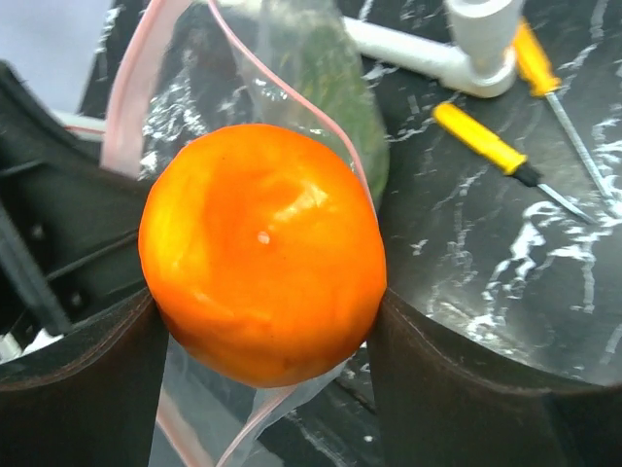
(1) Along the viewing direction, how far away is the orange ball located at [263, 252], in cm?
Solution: 11.8
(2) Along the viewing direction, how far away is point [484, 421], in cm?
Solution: 6.4
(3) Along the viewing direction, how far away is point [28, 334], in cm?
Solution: 13.9
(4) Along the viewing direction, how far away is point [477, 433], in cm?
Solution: 6.6
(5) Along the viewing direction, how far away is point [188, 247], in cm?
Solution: 11.0
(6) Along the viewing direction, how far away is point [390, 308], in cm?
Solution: 11.9
